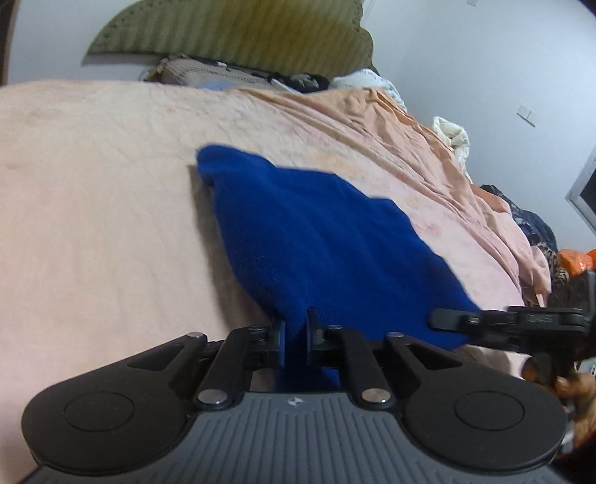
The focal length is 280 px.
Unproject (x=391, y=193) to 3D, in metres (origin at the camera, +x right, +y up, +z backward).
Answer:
(0.159, 0.099, -0.461)

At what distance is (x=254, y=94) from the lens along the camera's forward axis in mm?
620

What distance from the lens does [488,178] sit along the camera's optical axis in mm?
1678

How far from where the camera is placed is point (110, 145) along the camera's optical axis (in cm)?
26.1

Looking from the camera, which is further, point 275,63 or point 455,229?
point 275,63

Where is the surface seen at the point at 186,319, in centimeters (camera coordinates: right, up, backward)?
(-7.1, -4.3, -16.1)

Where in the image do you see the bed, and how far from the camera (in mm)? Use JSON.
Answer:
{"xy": [92, 222], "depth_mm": 177}

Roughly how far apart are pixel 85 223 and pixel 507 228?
787 mm

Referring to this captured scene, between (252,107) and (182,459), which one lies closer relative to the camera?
(182,459)

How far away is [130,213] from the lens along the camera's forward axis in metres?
0.203

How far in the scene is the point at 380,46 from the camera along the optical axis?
1655 millimetres

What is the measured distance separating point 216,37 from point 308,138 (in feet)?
3.506

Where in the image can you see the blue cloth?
[316, 238]

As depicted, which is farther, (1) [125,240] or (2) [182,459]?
(1) [125,240]

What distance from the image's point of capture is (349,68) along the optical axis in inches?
64.56

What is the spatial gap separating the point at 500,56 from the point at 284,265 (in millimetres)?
2372

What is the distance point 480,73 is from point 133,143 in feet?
7.513

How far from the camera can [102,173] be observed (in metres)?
0.222

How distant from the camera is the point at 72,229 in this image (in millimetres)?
163
